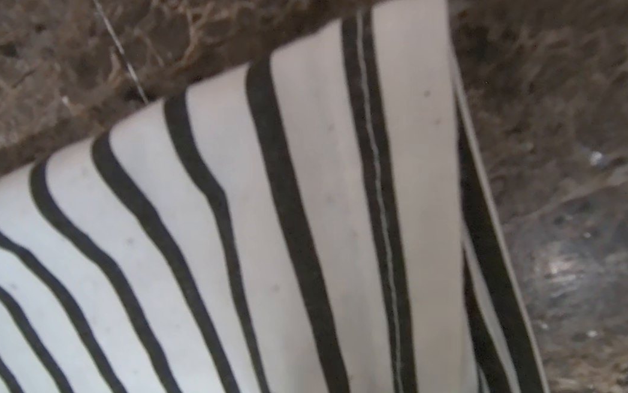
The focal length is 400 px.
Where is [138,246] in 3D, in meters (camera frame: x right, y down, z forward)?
(-0.038, 0.010, 0.088)

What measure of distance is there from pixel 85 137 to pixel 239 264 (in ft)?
0.16

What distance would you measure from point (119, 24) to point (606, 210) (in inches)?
4.08

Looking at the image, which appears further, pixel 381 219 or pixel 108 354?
pixel 108 354

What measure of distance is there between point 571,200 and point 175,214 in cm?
7.9

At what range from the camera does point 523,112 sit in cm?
7.5

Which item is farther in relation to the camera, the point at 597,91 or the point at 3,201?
the point at 3,201

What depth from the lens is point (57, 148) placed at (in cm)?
10.0

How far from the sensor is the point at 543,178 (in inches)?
3.07

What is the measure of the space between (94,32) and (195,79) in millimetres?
23

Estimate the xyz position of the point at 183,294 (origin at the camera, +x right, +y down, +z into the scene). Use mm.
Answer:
(-29, 21, 90)

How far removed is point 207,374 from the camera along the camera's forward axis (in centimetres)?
9.5

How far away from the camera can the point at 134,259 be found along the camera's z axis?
3.52 inches

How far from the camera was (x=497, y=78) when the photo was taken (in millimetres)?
75

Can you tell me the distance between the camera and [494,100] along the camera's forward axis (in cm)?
7.6

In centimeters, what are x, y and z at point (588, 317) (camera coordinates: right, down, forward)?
(6.0, 2.5, 8.4)

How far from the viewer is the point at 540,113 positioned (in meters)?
0.07

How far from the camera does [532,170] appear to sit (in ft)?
0.26

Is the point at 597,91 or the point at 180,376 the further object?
the point at 180,376

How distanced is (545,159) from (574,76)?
14mm

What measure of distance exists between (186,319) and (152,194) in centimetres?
2.8
